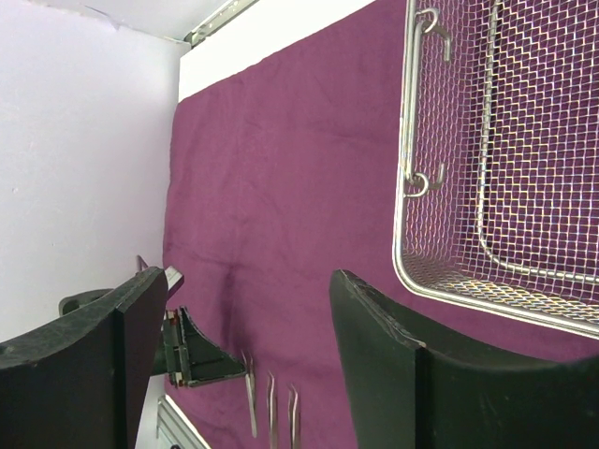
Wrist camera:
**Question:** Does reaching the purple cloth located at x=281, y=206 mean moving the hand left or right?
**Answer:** Right, that's it.

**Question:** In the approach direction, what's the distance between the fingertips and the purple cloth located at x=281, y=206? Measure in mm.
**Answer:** 263 millimetres ahead.

